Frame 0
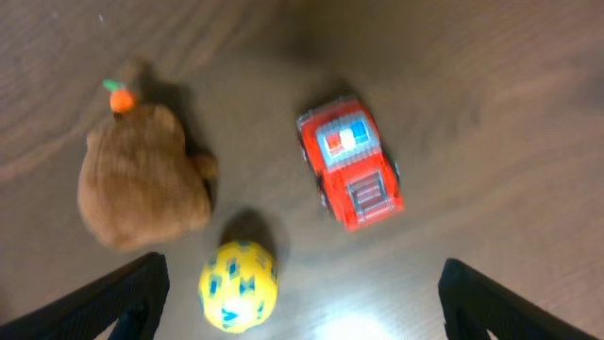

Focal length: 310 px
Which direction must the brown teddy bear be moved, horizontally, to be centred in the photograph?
right

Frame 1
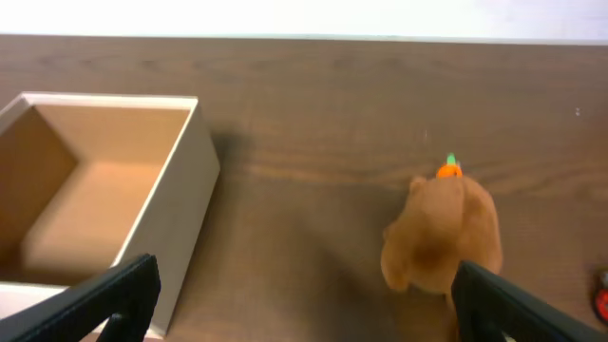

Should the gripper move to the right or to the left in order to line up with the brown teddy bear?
right

